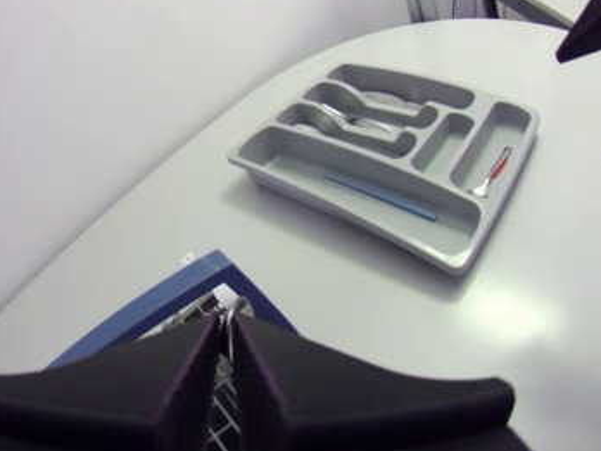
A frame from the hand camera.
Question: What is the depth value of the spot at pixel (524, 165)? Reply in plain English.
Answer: That's 43.9 cm.

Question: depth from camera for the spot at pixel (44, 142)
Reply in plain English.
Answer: Somewhere near 54.6 cm.

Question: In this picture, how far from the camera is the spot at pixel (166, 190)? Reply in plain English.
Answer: Close to 64.1 cm.

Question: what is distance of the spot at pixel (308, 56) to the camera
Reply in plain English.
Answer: Approximately 90.7 cm.

